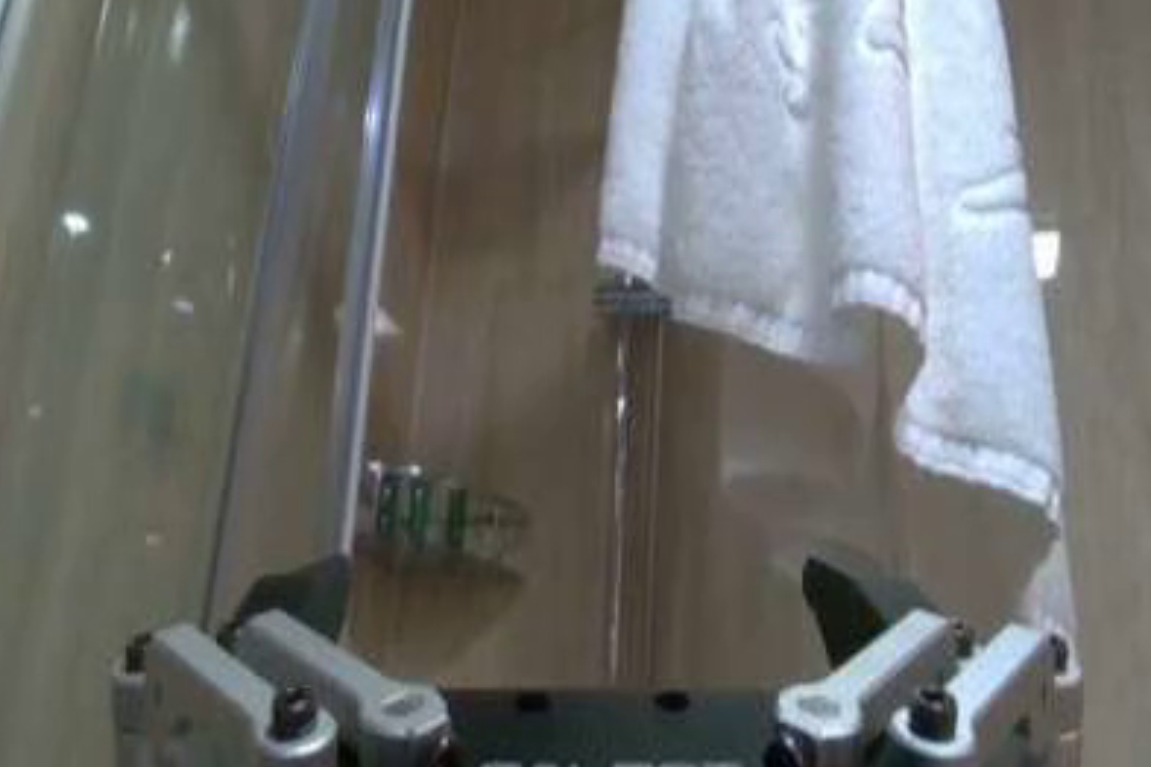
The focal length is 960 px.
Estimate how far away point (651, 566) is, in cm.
138.7
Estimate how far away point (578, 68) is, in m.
1.73
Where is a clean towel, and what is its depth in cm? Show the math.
Location: (809, 150)
Opposite edges: (620, 73), (1000, 21)
Size in pixels = √((1000 - 620)² + (73 - 21)²) = 384 px
Physical size ≈ 25.4 cm
Depth = focal length · physical size / size in pixels = 960 · 25.4 / 384 = 63.5 cm
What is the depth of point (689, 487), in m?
1.40
